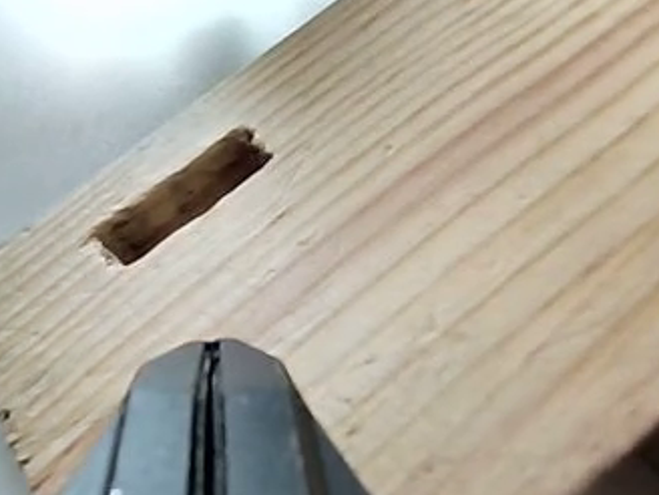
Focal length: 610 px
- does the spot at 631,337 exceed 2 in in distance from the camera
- yes
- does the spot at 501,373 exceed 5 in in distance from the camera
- no
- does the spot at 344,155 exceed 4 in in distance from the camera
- yes
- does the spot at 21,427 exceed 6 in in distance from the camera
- no
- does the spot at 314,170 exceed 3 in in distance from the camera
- yes
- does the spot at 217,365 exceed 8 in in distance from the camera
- no
